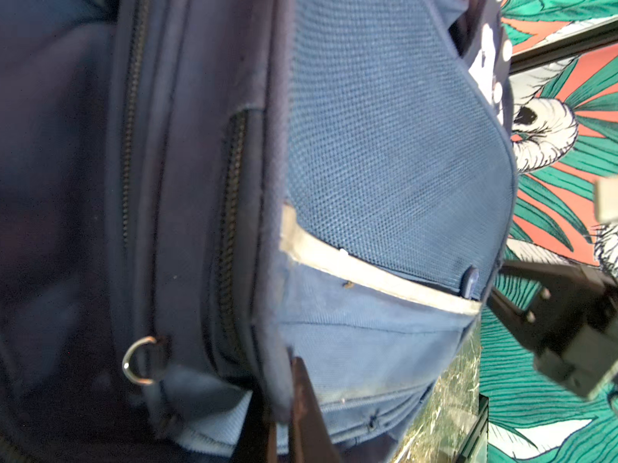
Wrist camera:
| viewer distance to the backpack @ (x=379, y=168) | 9.6 centimeters |
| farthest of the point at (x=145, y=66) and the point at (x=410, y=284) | the point at (x=410, y=284) |
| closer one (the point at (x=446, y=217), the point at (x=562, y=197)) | the point at (x=446, y=217) |
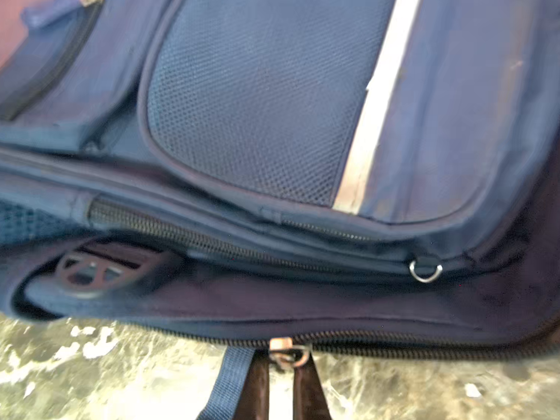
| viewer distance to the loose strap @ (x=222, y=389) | 10.8 centimeters |
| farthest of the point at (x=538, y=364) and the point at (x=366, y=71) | the point at (x=538, y=364) |
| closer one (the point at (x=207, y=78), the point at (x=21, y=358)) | the point at (x=207, y=78) |
